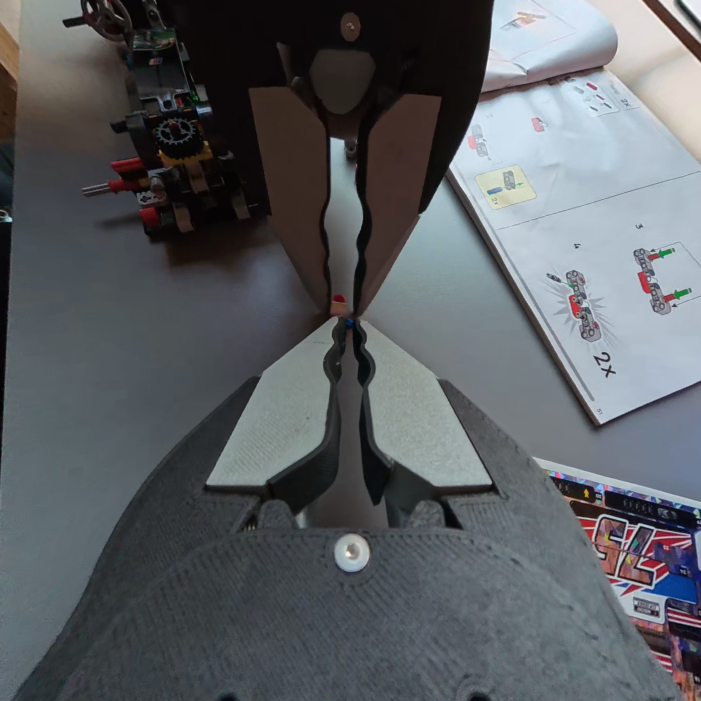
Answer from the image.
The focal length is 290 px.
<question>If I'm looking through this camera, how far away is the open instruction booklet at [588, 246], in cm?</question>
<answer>19.9</answer>
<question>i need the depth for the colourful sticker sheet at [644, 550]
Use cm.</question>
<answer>14.6</answer>
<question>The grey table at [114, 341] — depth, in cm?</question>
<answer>16.3</answer>
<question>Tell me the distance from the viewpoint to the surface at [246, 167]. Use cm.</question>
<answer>11.0</answer>
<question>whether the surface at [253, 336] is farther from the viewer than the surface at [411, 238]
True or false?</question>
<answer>False</answer>
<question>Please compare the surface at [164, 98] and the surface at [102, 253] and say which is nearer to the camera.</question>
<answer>surface at [164, 98]</answer>
